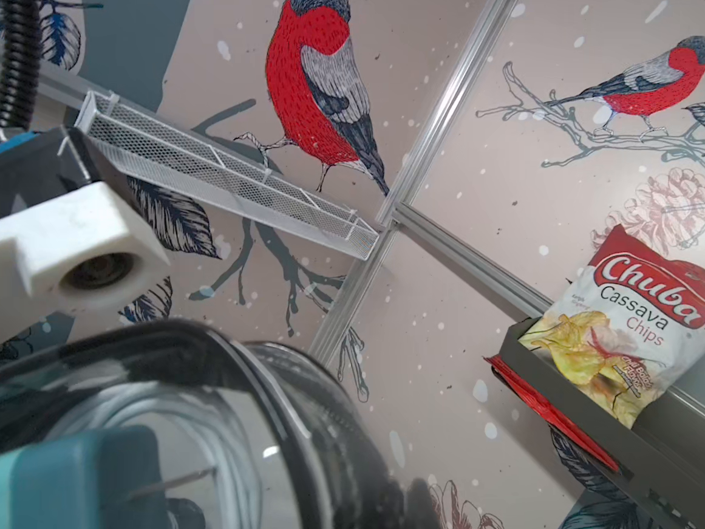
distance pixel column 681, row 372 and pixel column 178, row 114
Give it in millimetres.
708
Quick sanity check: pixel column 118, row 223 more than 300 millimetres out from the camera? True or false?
false
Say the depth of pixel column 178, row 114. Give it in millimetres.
612
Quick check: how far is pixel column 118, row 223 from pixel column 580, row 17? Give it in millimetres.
820
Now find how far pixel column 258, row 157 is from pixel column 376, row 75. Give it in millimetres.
250
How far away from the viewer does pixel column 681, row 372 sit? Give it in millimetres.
408
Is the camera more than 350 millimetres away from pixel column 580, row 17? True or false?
true
